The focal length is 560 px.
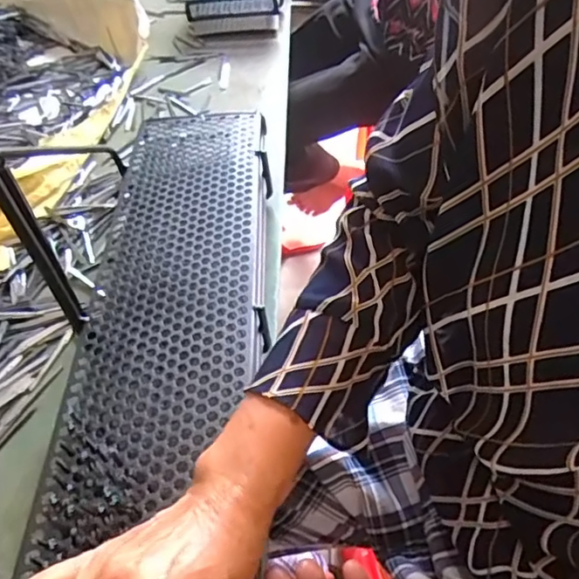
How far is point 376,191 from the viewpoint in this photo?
1.178 feet

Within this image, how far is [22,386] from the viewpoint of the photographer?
52.3 cm

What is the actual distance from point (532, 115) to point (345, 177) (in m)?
1.071

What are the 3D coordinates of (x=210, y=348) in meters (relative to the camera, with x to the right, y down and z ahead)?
(-0.061, 0.045, 0.442)

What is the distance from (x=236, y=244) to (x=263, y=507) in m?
0.268

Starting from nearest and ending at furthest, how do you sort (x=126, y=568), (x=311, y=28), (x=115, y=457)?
(x=126, y=568) < (x=115, y=457) < (x=311, y=28)

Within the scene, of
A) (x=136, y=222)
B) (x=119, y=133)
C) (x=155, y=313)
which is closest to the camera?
(x=155, y=313)

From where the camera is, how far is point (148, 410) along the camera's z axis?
413 mm

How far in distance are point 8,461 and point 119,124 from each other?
49.8 centimetres

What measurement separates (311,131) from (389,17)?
0.237 m

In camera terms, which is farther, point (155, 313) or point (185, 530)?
point (155, 313)

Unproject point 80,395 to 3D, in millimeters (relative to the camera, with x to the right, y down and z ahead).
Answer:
(-155, 78, 427)

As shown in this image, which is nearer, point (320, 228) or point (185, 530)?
point (185, 530)

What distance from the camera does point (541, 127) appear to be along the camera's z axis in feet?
0.804

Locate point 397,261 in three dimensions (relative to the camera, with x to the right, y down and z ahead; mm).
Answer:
(69, -18, 358)

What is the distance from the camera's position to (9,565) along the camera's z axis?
0.430 meters

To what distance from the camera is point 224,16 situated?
0.941 meters

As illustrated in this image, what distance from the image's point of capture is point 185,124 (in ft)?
2.187

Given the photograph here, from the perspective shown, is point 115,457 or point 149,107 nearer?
point 115,457

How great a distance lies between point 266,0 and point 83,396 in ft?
2.471

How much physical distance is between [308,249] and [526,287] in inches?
46.42

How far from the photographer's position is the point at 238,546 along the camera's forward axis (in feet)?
0.939

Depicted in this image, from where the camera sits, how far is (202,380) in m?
0.423
